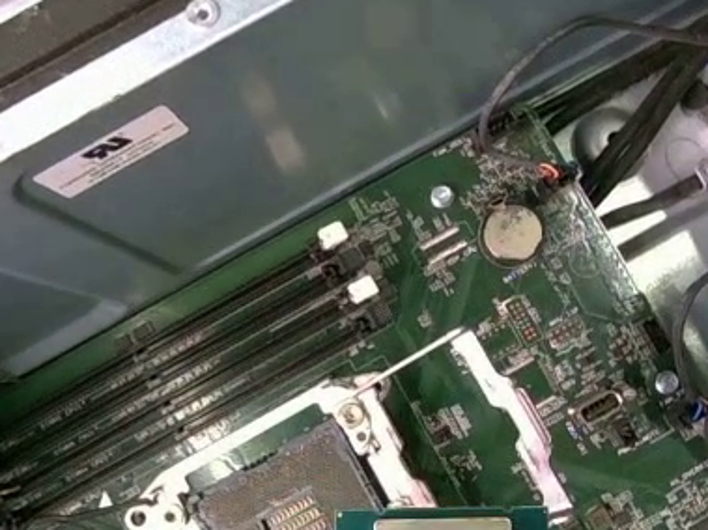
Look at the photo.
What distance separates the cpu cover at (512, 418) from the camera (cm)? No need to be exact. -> 25 cm
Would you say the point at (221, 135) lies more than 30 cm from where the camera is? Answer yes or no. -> No
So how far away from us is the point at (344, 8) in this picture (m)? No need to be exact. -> 0.14 m
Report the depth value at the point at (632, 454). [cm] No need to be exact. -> 24 cm
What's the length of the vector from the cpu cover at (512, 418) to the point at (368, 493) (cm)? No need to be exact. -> 6 cm
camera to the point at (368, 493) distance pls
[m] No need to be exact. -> 0.24 m
